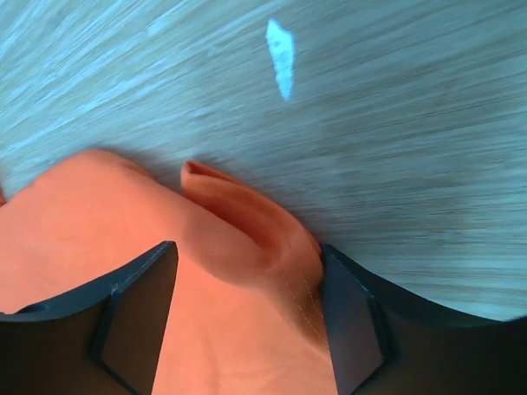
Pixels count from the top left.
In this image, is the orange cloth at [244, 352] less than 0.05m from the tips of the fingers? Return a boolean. False
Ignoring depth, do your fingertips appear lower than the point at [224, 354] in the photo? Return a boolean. False.
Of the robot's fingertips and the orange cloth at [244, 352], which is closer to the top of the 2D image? The robot's fingertips are closer to the top edge than the orange cloth at [244, 352].
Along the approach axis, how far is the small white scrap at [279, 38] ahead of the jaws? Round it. 0.05m or so.
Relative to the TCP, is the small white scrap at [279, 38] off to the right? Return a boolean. True
